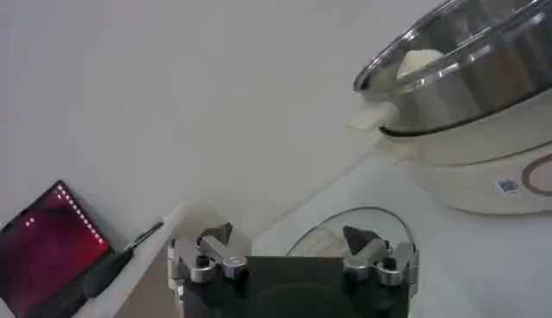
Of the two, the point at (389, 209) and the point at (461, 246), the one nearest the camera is the point at (461, 246).
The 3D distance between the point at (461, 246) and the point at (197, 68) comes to sixty centimetres.
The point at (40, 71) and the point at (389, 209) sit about eighty-two centimetres from each other.
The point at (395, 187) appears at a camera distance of fifty-four centimetres.
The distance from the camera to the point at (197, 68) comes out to sixty-five centimetres.
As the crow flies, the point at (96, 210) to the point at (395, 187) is seventy-six centimetres.
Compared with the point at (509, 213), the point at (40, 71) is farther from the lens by thirty-two centimetres.
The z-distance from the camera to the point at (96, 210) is seventy-seven centimetres.
